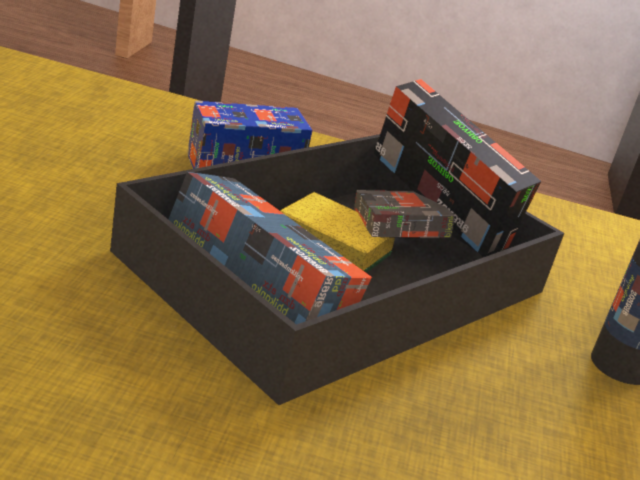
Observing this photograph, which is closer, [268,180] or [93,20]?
[268,180]

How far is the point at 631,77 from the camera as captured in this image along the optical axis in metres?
3.379

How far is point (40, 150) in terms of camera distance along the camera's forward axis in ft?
3.423

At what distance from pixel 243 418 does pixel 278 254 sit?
5.82 inches

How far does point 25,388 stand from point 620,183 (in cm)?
276.3

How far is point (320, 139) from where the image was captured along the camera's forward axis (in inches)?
48.60

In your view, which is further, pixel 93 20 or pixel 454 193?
pixel 93 20

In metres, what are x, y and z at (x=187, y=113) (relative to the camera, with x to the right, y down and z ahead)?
(-0.178, -0.170, 1.222)

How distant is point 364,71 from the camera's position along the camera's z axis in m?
3.706

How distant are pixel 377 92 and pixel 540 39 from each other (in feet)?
2.231

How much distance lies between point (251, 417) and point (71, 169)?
43.5 cm

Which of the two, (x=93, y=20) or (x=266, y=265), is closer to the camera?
(x=266, y=265)

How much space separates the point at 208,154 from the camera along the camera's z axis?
1046mm

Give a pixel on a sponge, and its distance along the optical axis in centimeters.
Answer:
(340, 230), 94.4 centimeters

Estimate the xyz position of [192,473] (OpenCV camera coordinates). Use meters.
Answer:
(-0.092, 0.168, 0.653)

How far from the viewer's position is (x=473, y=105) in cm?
361.7

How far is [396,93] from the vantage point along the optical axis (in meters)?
0.982

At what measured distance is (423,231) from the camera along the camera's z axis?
95.4cm
